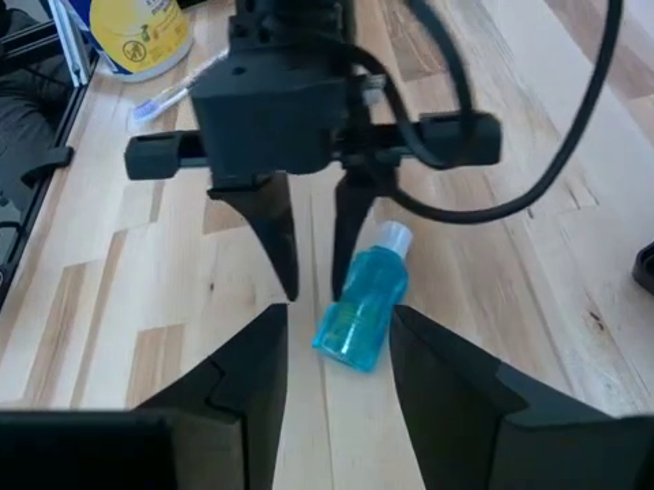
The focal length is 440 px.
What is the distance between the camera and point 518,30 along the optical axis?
0.379 m

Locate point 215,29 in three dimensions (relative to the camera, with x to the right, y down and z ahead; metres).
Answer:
(-0.134, -0.260, 0.520)

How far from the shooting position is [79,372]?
293mm

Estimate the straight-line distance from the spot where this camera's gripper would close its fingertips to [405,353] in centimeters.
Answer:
2.3

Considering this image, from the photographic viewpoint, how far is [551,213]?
10.84 inches

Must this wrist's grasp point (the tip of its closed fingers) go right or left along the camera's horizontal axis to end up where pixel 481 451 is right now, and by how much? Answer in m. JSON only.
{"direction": "right", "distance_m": 0.019}

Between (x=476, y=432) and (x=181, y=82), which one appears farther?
(x=181, y=82)

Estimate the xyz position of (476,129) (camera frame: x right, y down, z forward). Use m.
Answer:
(0.062, -0.048, 0.188)

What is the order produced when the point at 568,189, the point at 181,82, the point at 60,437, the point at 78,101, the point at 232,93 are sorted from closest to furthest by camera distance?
the point at 60,437
the point at 232,93
the point at 568,189
the point at 181,82
the point at 78,101

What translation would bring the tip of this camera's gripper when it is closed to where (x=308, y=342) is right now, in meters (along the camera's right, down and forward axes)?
(-0.014, 0.040, 0.156)

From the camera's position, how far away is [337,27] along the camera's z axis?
182 millimetres

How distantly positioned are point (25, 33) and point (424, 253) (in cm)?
69.1

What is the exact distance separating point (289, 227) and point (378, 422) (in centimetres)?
11.4

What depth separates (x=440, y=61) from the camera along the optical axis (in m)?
0.382

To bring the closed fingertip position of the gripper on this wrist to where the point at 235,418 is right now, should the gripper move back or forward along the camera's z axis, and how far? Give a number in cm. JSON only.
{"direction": "back", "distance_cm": 5.3}

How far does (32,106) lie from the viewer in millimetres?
1040

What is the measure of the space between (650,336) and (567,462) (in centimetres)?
22.3

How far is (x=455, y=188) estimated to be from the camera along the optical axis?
30.3 cm

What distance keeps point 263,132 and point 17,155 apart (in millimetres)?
1151

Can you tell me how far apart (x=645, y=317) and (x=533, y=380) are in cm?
20.5

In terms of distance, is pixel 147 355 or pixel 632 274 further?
pixel 147 355

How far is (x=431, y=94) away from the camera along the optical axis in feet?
1.190

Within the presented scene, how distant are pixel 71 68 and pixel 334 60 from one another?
525mm

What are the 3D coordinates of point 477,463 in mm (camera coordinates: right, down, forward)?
(21, 31, 65)

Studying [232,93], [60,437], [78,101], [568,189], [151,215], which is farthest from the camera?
[78,101]

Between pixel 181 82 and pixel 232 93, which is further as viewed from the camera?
pixel 181 82

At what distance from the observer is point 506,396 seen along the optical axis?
0.064 m
